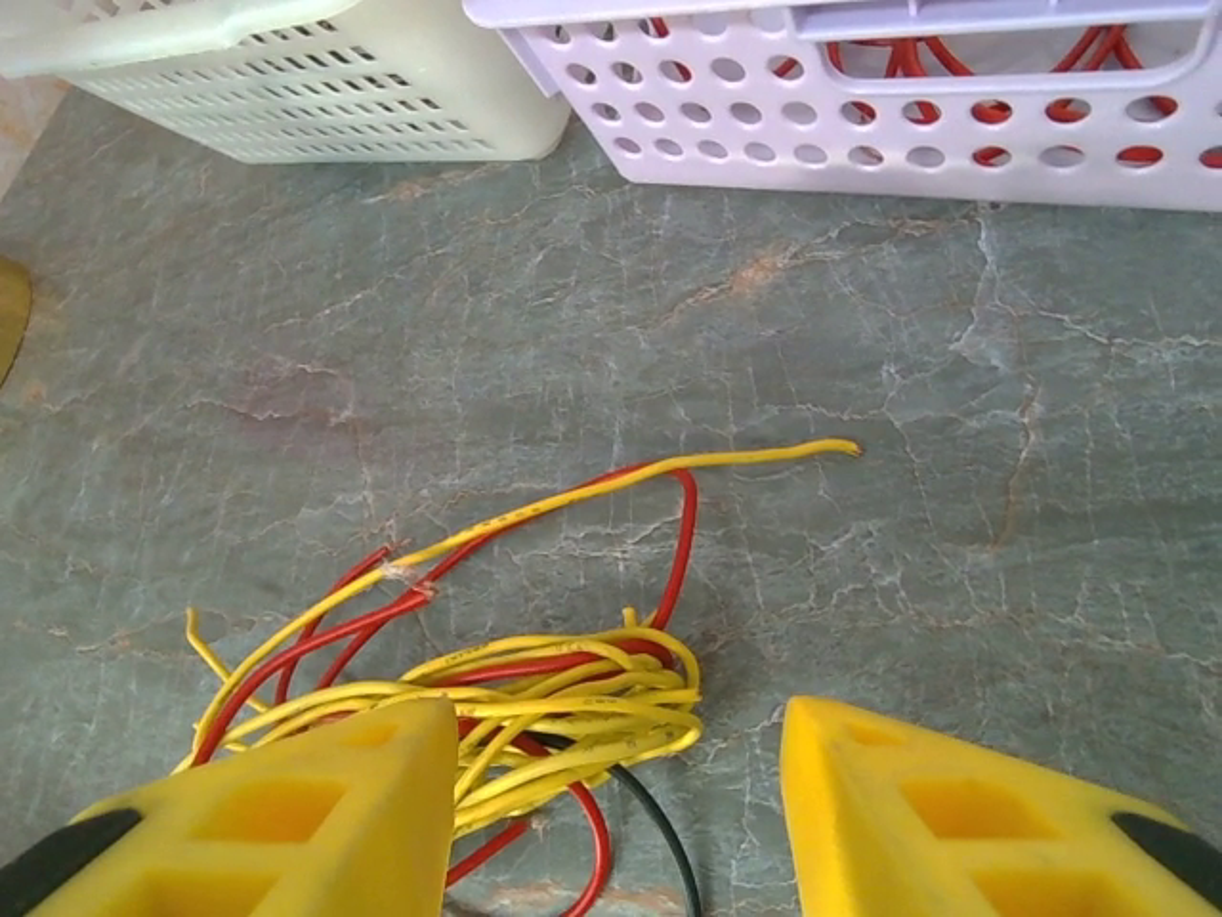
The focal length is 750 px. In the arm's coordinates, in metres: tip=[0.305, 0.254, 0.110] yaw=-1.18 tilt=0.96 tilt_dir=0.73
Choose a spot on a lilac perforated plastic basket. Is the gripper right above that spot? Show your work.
Lilac perforated plastic basket: pixel (728, 94)
Where the gripper would land: (798, 759)
Gap right in the picture ~ 0.010 m (as if seen from straight overhead; perspective puts the point's pixel left of the landing spot)
Gap up in the picture ~ 0.153 m
Picture right, in the arm's axes = (cos(yaw), sin(yaw)) = (cos(-1.18), sin(-1.18)) = (0.381, -0.925)
Picture up, in the arm's axes = (-sin(yaw), cos(yaw)) = (0.925, 0.381)
Move = gap right * picture right + gap up * picture up = 0.010 * (0.381, -0.925) + 0.153 * (0.925, 0.381) = (0.145, 0.049) m
New position = tip + move = (0.305, 0.254) + (0.145, 0.049) = (0.450, 0.303) m
Distance to move = sqrt(0.145**2 + 0.049**2) = 0.153 m
Lined up (within 0.02 m)? 0.153 >= 0.02, so no
